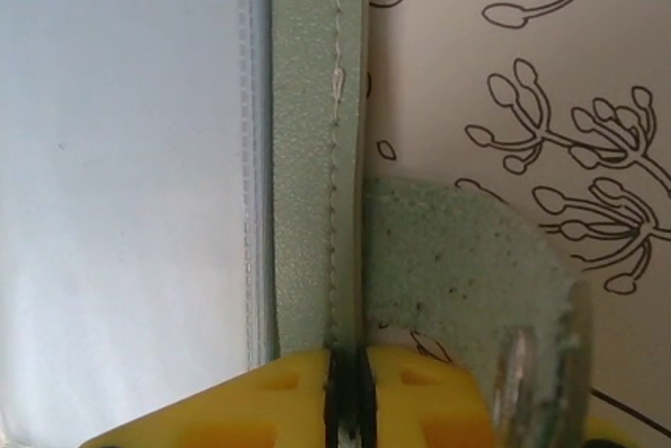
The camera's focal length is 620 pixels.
What move do the gripper fingers need, in their own frame, to reach the card holder at (52,69)?
A) 4.7 centimetres left, 4.1 centimetres down, 2.4 centimetres forward
B) 4.7 centimetres right, 4.1 centimetres up, 2.4 centimetres forward
C) 4.7 centimetres left, 4.1 centimetres up, 2.4 centimetres forward
D) 4.7 centimetres right, 4.1 centimetres down, 2.4 centimetres forward
C

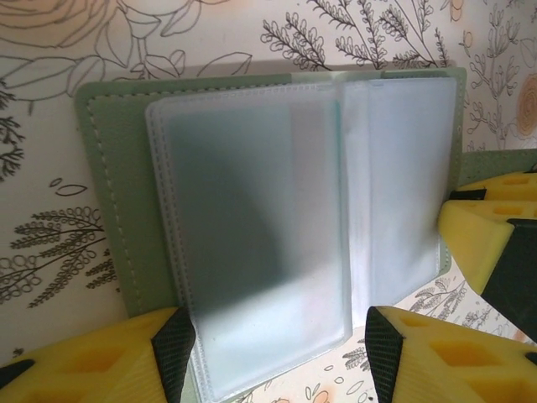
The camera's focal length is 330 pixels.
What move do the gripper fingers need, in their own frame, to reach the card holder at (297,188)?
A) 0.6 centimetres right, 3.0 centimetres down, 2.7 centimetres forward
B) 0.6 centimetres right, 3.0 centimetres up, 2.7 centimetres forward
B

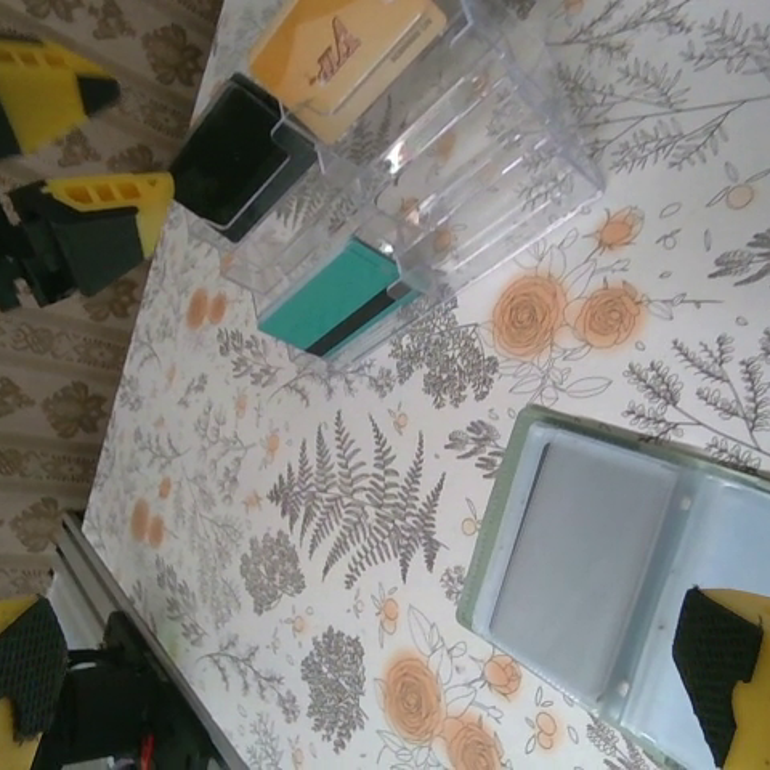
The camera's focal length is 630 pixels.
What move do the gripper fingers need, in their own frame, to reach the card at (329,56)?
A) 1.5 centimetres left, 8.8 centimetres down, 26.2 centimetres forward
B) 1.5 centimetres left, 8.8 centimetres up, 26.2 centimetres forward
B

